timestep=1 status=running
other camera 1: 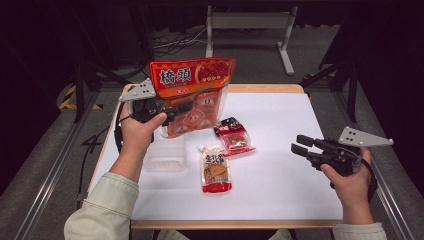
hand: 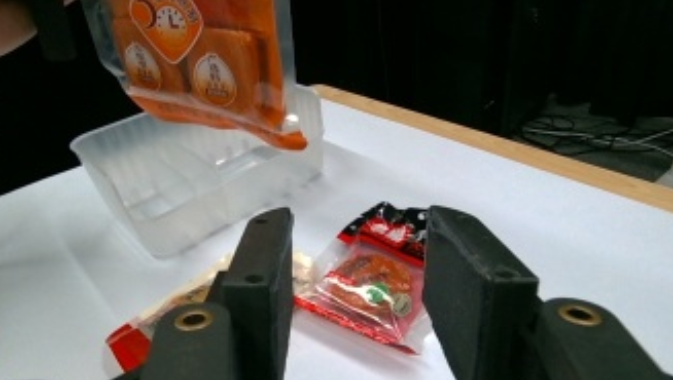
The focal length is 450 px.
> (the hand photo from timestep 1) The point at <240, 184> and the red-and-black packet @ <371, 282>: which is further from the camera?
The more distant is the point at <240, 184>.
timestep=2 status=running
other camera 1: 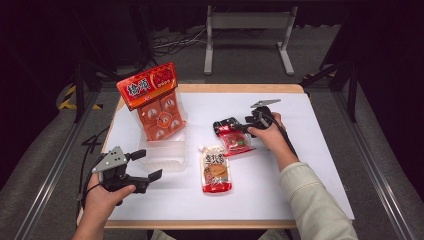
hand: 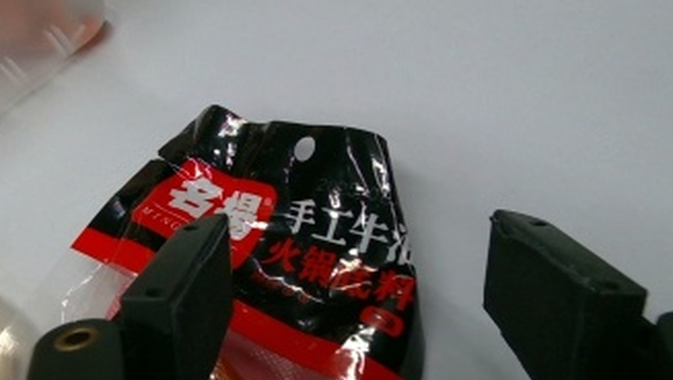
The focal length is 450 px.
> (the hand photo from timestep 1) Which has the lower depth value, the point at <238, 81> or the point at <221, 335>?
It looks like the point at <221, 335> is nearer.
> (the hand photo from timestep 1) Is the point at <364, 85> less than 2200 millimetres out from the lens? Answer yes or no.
Yes.
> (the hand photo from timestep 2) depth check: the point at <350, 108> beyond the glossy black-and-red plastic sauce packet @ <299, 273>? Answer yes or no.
Yes.
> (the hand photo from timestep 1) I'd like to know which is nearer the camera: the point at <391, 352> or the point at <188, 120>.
The point at <391, 352> is in front.
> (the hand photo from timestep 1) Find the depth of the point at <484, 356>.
It's about 74 millimetres away.
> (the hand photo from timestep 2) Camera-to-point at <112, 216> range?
Roughly 139 millimetres.
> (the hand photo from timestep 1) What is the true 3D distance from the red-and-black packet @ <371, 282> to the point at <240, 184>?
They're about 173 millimetres apart.
